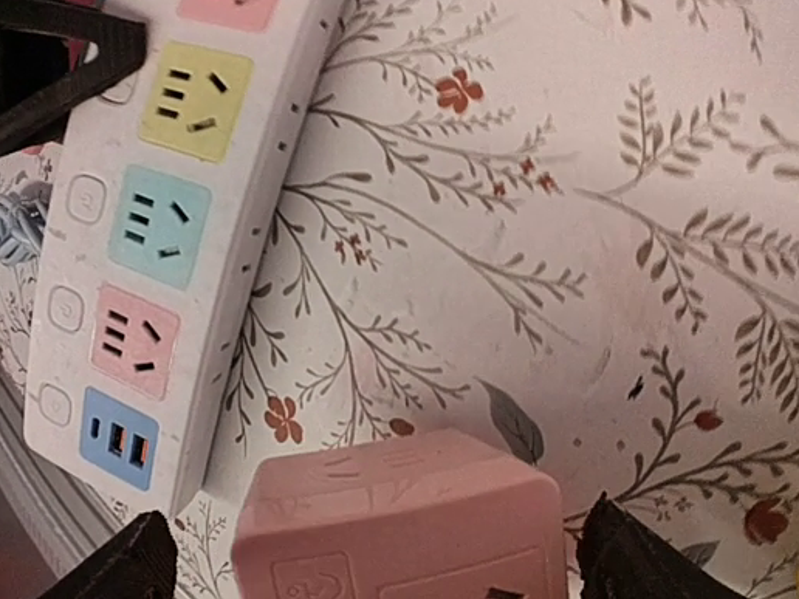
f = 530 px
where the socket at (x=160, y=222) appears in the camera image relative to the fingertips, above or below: above
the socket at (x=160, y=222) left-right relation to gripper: left
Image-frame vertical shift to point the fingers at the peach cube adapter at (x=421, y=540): up
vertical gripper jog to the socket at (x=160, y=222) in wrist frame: up 3.5 centimetres
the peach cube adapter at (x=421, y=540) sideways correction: right 0.7 centimetres
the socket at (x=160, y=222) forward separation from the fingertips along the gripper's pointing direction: 8.8 centimetres
